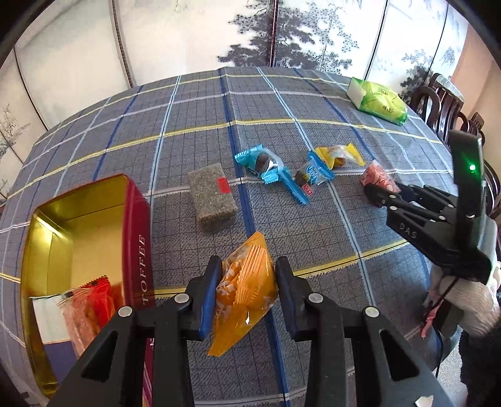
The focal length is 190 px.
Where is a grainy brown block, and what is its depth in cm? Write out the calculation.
Position in the image: (213, 197)
Edges: (192, 205), (230, 192)
Size in pixels = √((230 - 192)² + (205 - 192)²) = 40 px
Physical size ≈ 3.6 cm
Depth = focal length · physical size / size in pixels = 190 · 3.6 / 40 = 17.1 cm
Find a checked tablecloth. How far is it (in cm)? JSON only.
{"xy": [188, 125], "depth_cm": 26.3}
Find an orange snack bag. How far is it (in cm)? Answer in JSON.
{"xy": [244, 290], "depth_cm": 9.5}
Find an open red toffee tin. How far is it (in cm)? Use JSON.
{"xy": [138, 238], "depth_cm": 14.3}
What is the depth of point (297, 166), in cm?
22.5
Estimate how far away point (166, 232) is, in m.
0.178
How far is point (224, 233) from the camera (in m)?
0.179
